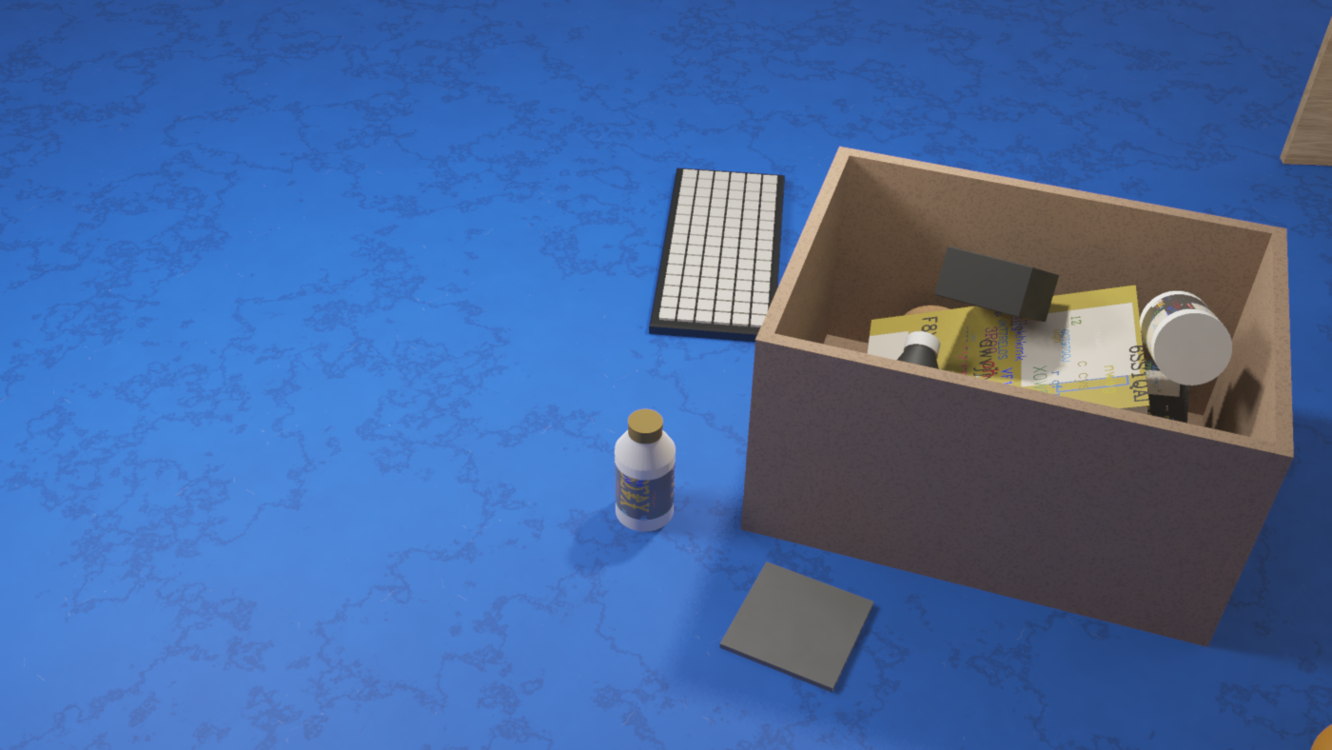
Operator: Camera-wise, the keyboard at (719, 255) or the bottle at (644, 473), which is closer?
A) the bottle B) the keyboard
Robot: A)
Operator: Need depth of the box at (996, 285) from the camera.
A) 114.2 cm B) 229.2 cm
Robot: A)
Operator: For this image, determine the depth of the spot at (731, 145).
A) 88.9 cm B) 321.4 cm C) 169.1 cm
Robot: C)
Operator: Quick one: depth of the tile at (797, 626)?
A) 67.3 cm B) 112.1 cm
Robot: B)
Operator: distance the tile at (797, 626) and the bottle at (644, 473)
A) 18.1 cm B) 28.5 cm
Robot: A)
